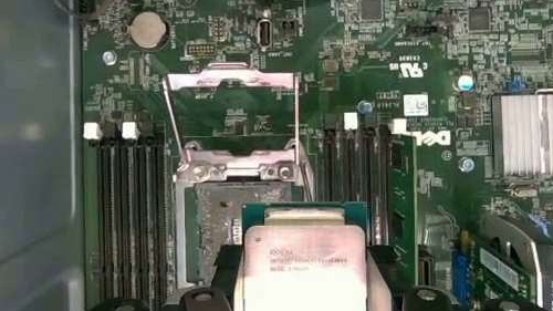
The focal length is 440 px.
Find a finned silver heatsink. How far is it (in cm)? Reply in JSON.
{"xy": [541, 131], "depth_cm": 22.4}
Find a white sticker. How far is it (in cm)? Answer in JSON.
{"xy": [416, 103], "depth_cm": 23.7}
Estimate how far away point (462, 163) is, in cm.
23.3
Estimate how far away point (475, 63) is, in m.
0.24
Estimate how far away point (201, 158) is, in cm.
23.4
